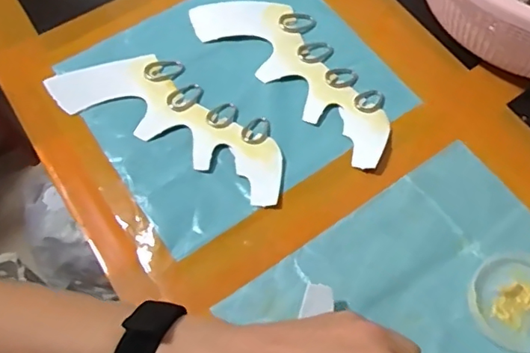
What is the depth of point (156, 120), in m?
0.442
